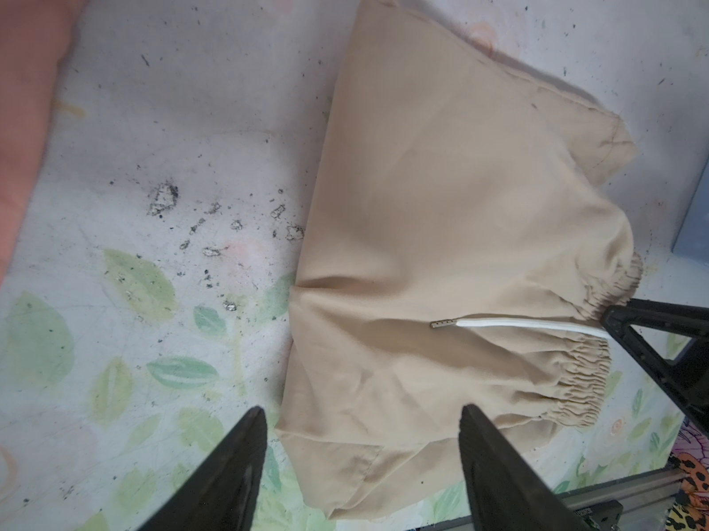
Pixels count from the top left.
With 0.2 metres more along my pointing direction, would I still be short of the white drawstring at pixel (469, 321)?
no
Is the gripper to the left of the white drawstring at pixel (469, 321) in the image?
yes
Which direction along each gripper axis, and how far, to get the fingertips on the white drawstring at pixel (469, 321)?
0.073 metres to the right, then 0.042 metres down, then 0.102 metres forward
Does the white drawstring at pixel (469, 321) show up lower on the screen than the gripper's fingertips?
no
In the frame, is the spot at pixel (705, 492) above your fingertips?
no
